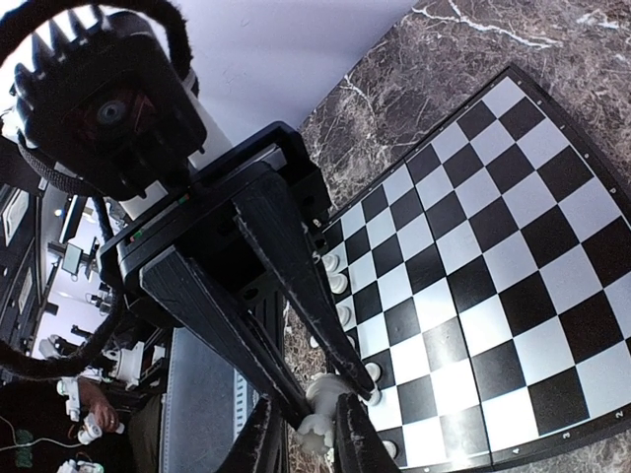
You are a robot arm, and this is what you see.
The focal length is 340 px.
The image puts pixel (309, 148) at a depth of 536 mm.
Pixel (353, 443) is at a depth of 67 mm.
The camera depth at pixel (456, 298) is 218 mm.
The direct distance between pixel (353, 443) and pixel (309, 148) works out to 507 mm.
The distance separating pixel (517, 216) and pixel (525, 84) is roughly 117 mm.
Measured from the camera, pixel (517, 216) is 197 mm away.
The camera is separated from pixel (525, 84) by 216 mm.
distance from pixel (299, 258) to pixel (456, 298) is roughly 158 mm
